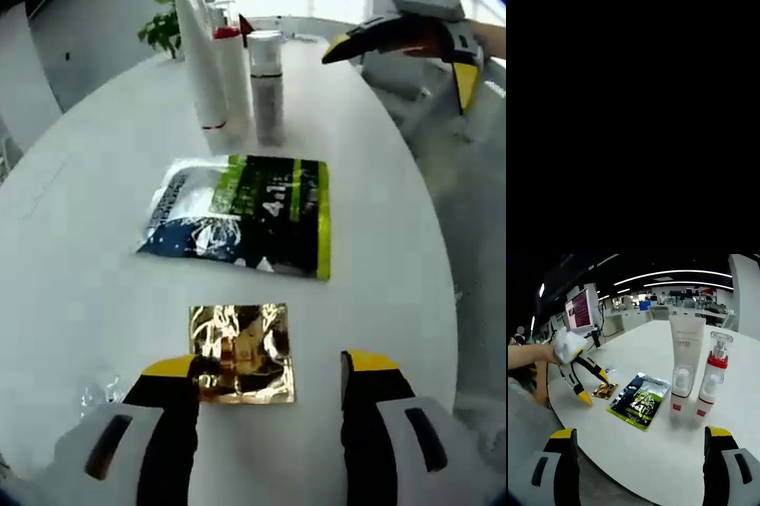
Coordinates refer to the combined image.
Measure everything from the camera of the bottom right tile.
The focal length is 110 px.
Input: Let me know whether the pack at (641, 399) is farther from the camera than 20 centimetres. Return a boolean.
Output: true
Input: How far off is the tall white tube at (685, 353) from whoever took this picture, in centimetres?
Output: 17.4
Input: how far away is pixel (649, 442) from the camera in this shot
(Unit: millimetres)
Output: 189
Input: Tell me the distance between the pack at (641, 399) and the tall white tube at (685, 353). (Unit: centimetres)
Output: 15.4
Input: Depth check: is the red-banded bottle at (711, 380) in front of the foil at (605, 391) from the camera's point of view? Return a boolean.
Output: true
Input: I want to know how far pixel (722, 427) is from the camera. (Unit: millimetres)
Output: 165
